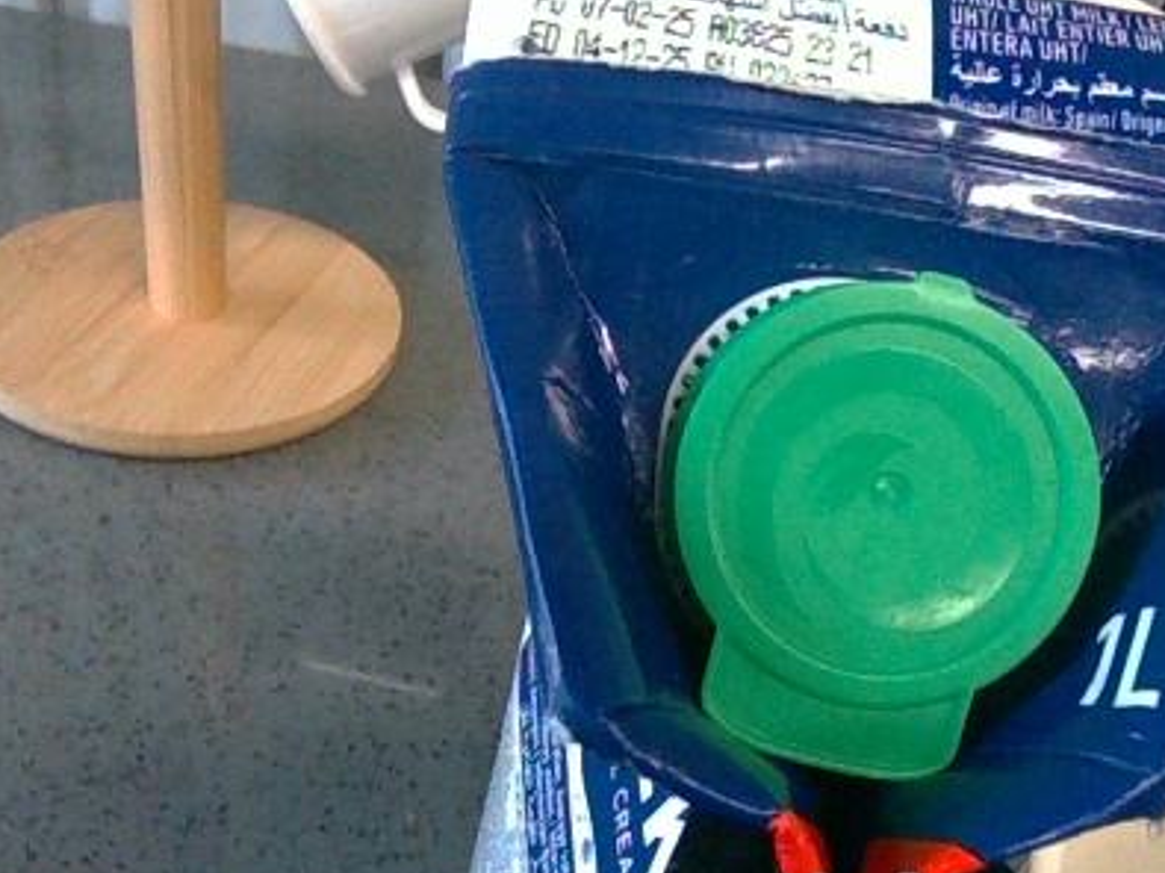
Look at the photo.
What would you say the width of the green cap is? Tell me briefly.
For the green cap, the width is 28 mm.
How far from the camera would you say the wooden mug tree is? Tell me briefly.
Relative to the camera, the wooden mug tree sits at a depth of 345 mm.
